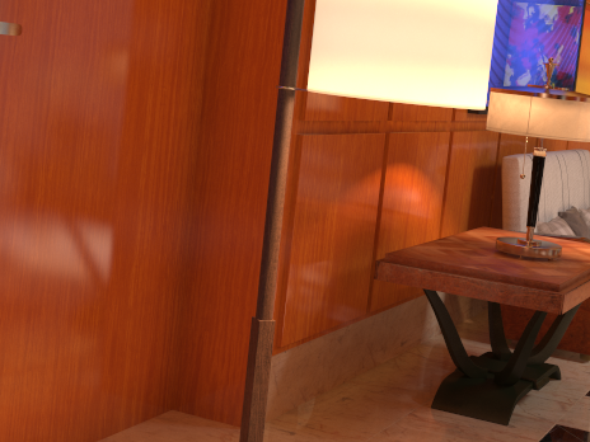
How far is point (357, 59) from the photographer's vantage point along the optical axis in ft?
5.70

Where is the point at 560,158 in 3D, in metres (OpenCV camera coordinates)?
(1.49, -0.35, 6.25)

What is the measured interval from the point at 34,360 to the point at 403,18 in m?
2.04

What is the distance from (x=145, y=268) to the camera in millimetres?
3823

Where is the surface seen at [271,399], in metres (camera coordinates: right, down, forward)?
(-0.08, 0.64, 4.09)

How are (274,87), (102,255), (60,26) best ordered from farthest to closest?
(274,87), (102,255), (60,26)

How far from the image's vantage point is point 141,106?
3651 millimetres

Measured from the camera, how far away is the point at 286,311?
13.1ft

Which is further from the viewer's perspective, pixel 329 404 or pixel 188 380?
pixel 329 404

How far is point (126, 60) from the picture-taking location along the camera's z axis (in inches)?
139

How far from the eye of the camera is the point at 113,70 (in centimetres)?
349

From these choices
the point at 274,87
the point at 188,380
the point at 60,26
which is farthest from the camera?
the point at 188,380

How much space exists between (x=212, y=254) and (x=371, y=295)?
942mm

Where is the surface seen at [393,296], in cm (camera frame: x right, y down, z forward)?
(43, 33, 491)

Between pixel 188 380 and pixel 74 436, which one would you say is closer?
pixel 74 436

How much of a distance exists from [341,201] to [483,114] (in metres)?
1.70

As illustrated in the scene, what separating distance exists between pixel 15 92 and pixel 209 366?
4.44 feet

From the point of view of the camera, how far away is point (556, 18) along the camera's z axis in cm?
650

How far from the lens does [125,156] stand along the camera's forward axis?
362 centimetres

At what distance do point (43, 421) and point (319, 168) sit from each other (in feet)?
4.24

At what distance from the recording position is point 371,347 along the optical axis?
490cm

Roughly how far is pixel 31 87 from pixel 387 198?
1902 millimetres

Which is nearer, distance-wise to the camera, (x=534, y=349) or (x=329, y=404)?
(x=329, y=404)
